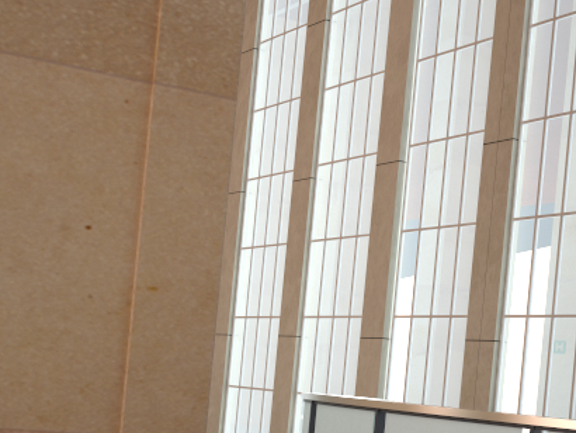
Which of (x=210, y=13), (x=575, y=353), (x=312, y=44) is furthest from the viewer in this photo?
(x=312, y=44)

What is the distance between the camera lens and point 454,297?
22923 mm

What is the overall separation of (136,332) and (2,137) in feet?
4.39

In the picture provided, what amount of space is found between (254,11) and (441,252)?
10307 mm

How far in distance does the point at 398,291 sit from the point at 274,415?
493 cm

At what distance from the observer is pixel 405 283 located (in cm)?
2433

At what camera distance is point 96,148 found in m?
7.16

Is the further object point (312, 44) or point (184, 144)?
point (312, 44)

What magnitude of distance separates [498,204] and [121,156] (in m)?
15.5

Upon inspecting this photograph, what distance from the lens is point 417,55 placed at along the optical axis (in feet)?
82.4

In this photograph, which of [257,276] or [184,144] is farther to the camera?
[257,276]

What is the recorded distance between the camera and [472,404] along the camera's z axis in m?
21.8

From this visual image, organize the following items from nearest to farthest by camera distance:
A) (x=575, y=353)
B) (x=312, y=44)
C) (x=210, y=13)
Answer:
(x=210, y=13), (x=575, y=353), (x=312, y=44)

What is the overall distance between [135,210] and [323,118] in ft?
68.5

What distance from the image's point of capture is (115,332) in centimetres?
713

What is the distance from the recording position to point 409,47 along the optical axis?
2521 cm

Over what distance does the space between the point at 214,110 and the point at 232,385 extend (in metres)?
22.7

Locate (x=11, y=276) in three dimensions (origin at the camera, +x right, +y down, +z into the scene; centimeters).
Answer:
(-153, 33, 685)

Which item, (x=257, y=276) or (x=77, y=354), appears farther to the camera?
(x=257, y=276)

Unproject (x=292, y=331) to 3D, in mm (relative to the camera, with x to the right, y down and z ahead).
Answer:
(109, 2528, 27446)

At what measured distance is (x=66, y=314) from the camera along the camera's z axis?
6.99 meters

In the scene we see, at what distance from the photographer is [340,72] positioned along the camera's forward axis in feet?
90.4

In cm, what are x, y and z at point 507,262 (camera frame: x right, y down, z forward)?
(379, 81, 2177)
